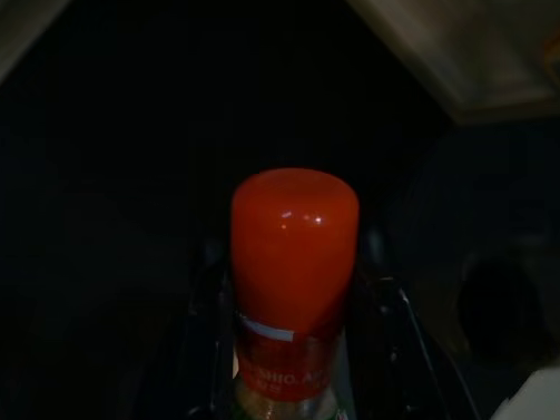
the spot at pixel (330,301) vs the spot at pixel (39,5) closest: spot at pixel (330,301)
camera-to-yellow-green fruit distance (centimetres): no yellow-green fruit in this image
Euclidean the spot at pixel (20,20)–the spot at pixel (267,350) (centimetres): 62
